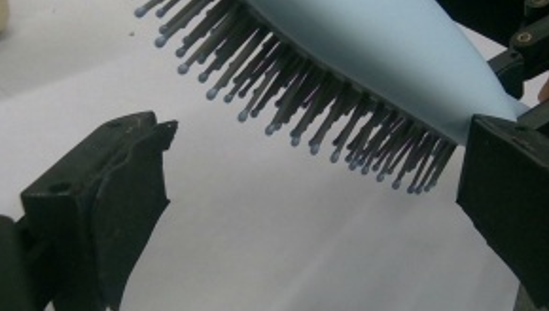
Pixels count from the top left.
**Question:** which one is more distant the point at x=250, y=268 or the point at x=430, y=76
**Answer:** the point at x=250, y=268

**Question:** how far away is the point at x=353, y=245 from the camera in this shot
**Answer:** 21.0 cm

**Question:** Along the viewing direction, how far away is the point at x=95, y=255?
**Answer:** 7.4 cm

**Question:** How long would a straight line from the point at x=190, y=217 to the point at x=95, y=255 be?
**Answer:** 12.7 cm

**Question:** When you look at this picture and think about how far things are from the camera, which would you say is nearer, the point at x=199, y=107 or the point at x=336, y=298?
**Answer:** the point at x=336, y=298

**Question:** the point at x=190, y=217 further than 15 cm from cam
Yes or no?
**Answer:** yes

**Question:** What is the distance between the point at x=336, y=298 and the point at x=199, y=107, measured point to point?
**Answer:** 14.0 cm

